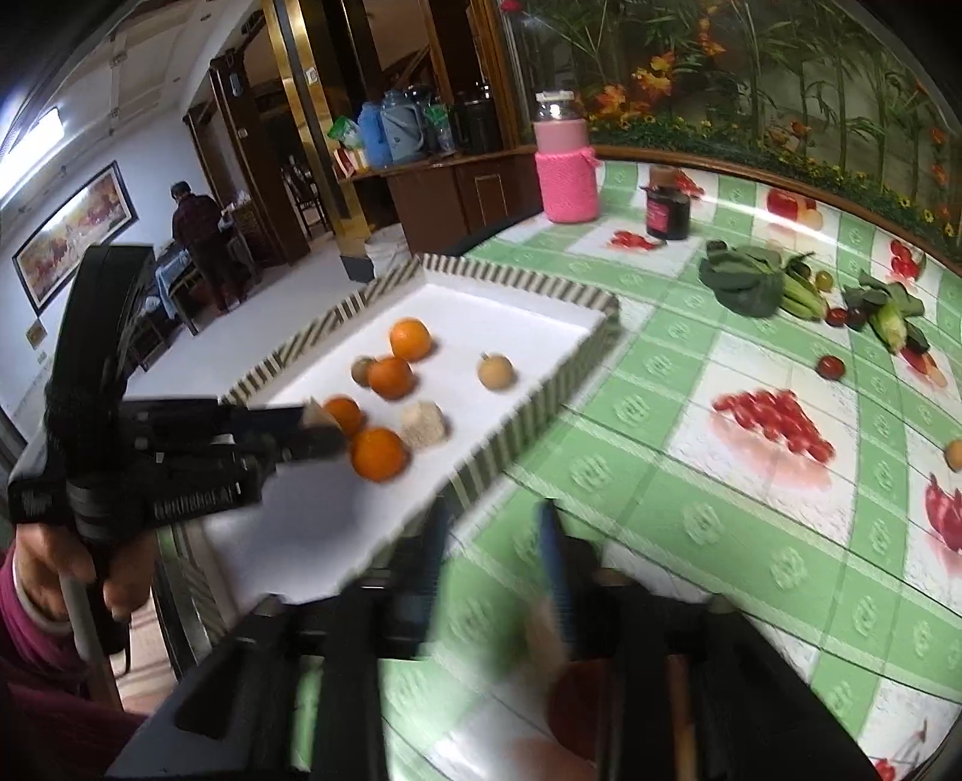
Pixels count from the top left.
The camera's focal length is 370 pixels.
- In a mirror-image copy of this photo, is the beige chunk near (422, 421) to the left or right of the dark jar?
= right
- To stretch a string straight from the camera to one object, which needs the shorter string, the dark jar or the beige chunk?
= the beige chunk
- Suppose a toss meant for the beige chunk hit the dark jar instead. Did it go wide to the right or left of the target, as seen by the camera?
= right
- To stretch a string straight from the camera to one object, which needs the shorter string, the dark jar or the beige chunk?
= the beige chunk
